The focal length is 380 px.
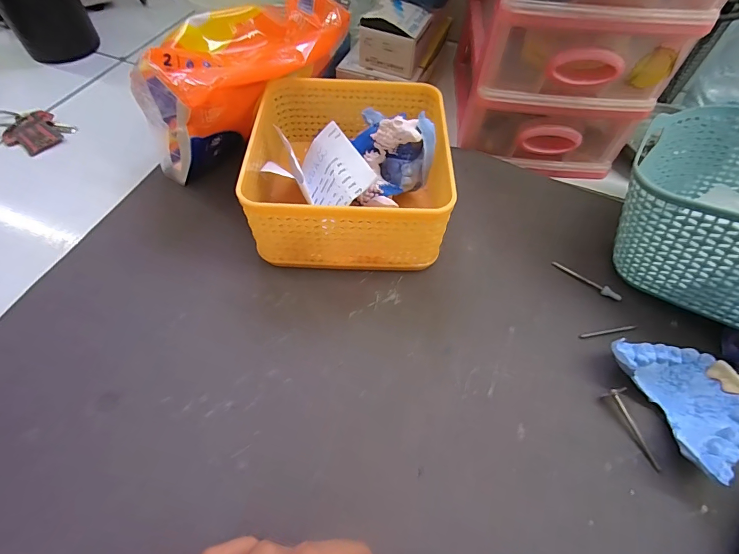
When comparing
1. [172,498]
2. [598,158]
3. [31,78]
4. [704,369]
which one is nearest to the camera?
[172,498]

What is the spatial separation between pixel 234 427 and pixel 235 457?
0.02m

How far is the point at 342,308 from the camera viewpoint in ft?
0.82

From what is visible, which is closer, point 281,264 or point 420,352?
point 420,352

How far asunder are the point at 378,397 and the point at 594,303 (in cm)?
16.2

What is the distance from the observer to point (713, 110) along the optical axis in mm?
249

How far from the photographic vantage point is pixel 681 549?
0.19m

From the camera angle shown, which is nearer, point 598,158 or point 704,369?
point 704,369

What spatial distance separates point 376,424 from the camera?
0.698ft

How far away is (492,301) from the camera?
10.14 inches

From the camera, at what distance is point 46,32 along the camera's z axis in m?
0.38

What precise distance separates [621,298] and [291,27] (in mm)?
315

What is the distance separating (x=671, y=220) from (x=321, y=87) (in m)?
0.24

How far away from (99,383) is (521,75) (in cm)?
36.9

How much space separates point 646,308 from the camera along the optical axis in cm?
25.7

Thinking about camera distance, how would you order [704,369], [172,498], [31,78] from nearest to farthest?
[172,498] → [704,369] → [31,78]

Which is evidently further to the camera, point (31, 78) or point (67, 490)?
point (31, 78)

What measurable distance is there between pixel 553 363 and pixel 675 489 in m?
0.08

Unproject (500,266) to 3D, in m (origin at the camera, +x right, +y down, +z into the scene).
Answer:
(0.095, -0.008, 0.274)

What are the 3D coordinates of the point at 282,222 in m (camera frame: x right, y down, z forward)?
(-0.052, -0.033, 0.227)

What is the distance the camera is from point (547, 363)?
236 mm

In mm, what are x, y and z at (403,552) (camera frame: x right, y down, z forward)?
(16, 132, 180)

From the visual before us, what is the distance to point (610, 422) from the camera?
215 mm
